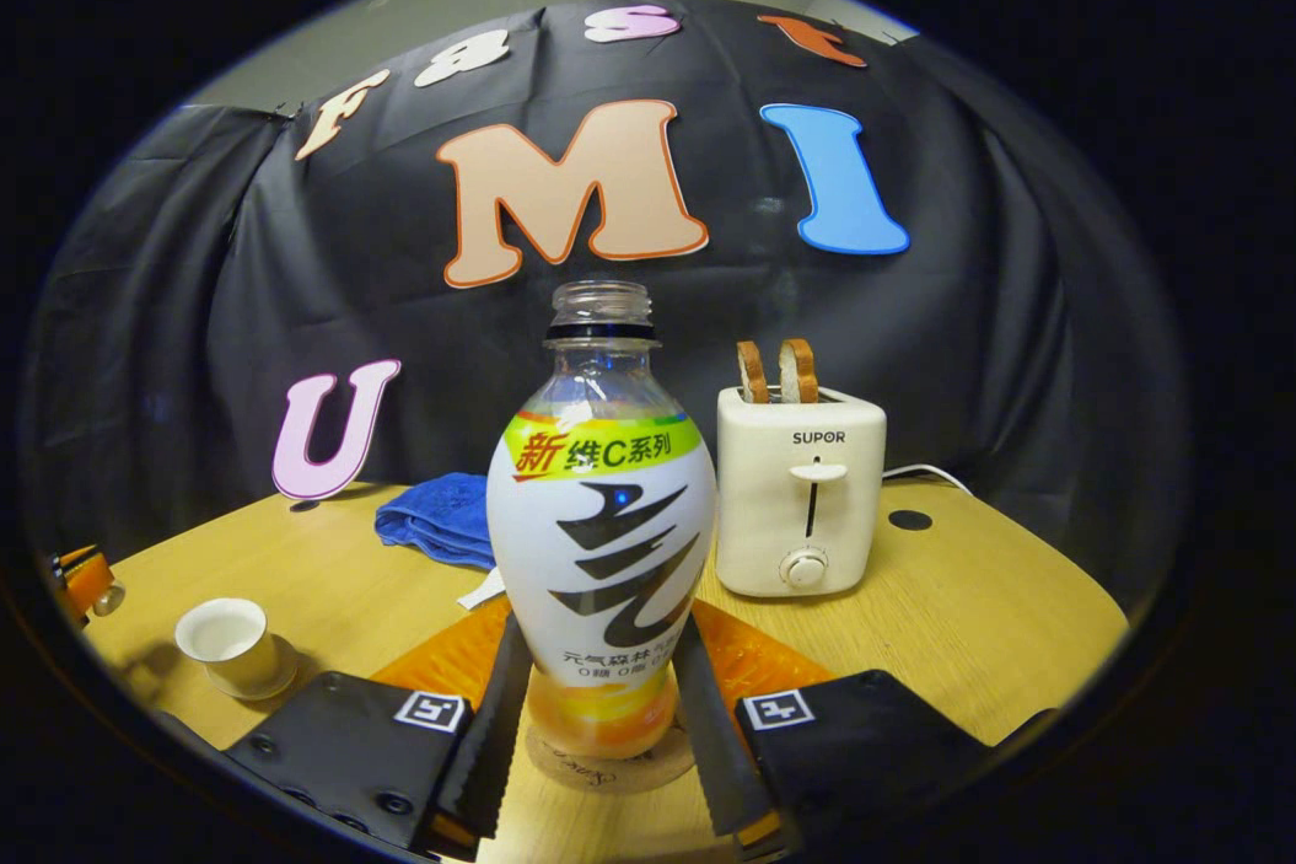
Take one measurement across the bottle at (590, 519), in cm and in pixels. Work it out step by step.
Physical span: about 5.5 cm
Edge pixels: (488, 519), (713, 519)
Span in the image = 713 - 488 = 225 px
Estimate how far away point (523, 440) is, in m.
0.09
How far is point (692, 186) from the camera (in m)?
0.44
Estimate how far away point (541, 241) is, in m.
0.51
